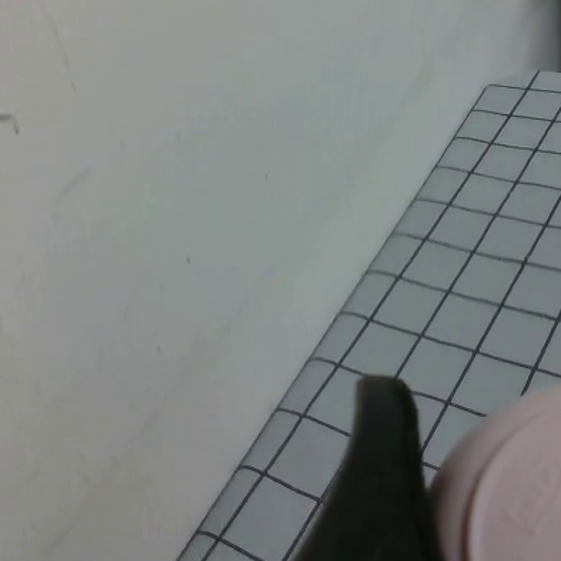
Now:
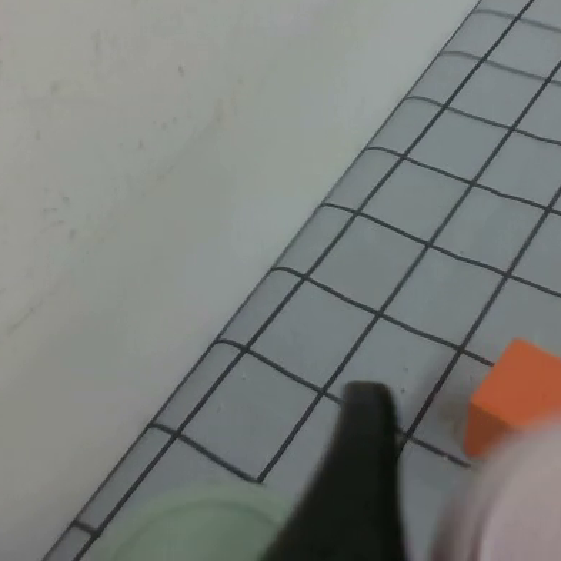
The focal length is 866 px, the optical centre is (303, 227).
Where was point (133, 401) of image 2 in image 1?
out of view
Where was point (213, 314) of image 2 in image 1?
[184, 519]
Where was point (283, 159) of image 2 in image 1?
[231, 388]
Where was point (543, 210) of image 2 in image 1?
[444, 400]
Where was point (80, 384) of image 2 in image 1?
out of view
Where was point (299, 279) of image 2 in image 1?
[254, 476]
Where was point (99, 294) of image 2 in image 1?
[93, 527]
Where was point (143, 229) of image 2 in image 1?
[123, 471]
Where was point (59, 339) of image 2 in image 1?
out of view
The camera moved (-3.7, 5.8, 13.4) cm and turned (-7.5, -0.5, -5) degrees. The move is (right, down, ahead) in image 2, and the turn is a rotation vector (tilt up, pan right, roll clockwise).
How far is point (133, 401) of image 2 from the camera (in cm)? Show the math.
Same point in image 1: out of view, so can't triangulate
Depth by eye ≈ 37.8 cm
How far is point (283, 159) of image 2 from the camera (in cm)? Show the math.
Same point in image 1: (231, 388)
Lens distortion: small
Without the rotation = (231, 388) rotated by (7.5, 0.5, 5) degrees = (231, 267)
Shift in y = 267 − 159 = 108 px
Pixels from centre = 267 − 227 = 40 px
Depth = (focal length × move down − pixels from centre × move ahead) ÷ shift = (866 × 5.8 − 40 × 13.4) ÷ 108 = (5022.8 − 536) ÷ 108 = 4486.8 ÷ 108 = 41.5 cm
